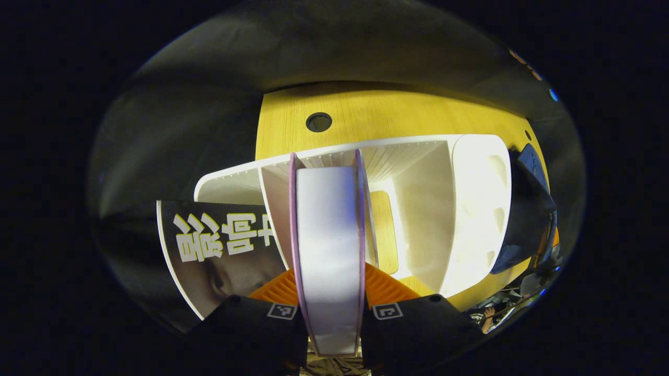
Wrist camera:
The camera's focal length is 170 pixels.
1. What distance separates the point at (412, 305) from the camera? (Unit: centimeters)
6.0
2. Which would the camera see as farther away: the point at (335, 242) or the point at (467, 175)?
point at (467, 175)
3. closer one? the point at (290, 129) / the point at (416, 141)
point at (416, 141)
4. From where this photo was taken, how far away is the point at (272, 103)? (Unit: centimeters)
33.0
5. Estimate depth: the point at (310, 142). (Unit: centimeters)
32.0
6. How far is the point at (416, 141) located from the point at (467, 175)? (Unit: centimeters)
7.2
